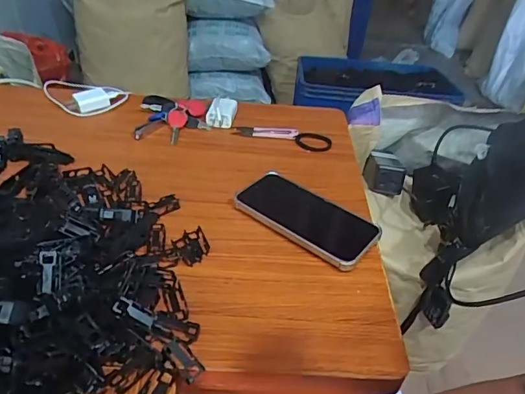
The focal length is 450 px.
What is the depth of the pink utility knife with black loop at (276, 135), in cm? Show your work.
Edges: (233, 127), (331, 147)
Real size across the view ≈ 14.8 cm
Size in the image = √((331 − 233)² + (147 − 127)²) = 100 px
Depth = focal length × real size / size in the image = 450 × 14.8 / 100 = 66.6 cm
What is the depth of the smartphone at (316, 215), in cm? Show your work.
Edges: (250, 184), (365, 253)
Real size across the view ≈ 15.7 cm
Size in the image = √((365 − 250)² + (253 − 184)²) = 134 px
Depth = focal length × real size / size in the image = 450 × 15.7 / 134 = 52.7 cm
